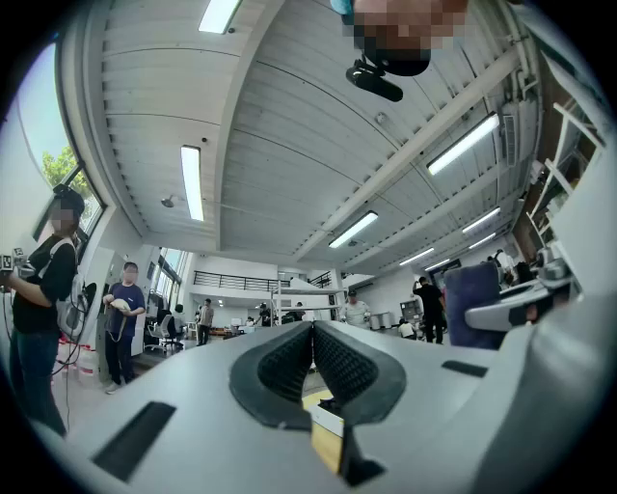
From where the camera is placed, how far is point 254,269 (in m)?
6.457

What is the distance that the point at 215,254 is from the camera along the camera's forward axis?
10.039 ft

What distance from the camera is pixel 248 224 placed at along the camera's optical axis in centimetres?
263.6

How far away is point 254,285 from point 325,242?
4.301 m

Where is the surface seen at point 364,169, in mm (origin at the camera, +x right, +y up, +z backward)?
(753, 1101, -1802)

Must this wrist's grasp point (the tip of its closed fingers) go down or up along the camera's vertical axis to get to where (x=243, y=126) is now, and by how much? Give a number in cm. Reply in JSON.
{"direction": "up", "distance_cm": 133.7}

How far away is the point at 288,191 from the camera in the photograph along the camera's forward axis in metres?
2.070

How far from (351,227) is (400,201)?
3.593 feet

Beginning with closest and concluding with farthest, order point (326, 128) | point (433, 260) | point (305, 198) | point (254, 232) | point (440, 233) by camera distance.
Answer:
1. point (326, 128)
2. point (305, 198)
3. point (254, 232)
4. point (440, 233)
5. point (433, 260)

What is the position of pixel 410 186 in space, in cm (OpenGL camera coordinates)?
(168.1, 104.8, -206.8)

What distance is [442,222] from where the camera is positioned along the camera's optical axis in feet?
9.976

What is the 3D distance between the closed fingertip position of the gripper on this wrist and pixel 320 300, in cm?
646.1

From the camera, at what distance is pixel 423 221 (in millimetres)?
2808

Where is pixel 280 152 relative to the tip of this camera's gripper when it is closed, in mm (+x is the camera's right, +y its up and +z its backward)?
(-369, 1190, -1416)

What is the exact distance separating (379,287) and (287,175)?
5948mm

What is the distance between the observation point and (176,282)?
16.076 feet

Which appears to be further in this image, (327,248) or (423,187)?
(327,248)

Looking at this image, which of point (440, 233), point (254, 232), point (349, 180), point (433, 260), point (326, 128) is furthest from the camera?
point (433, 260)

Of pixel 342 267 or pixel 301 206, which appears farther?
pixel 342 267

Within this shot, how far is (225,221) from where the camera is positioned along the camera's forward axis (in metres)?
2.477

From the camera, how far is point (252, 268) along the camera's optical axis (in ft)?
21.144

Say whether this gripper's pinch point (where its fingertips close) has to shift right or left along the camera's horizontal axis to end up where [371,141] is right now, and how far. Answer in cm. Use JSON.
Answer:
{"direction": "right", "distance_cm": 72.7}

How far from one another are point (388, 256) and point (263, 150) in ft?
15.537

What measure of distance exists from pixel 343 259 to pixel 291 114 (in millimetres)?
4044

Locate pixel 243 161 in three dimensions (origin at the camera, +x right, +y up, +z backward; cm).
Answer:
(-83.1, 108.1, -155.4)

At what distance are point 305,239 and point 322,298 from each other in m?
3.799

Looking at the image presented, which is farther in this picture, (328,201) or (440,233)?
(440,233)
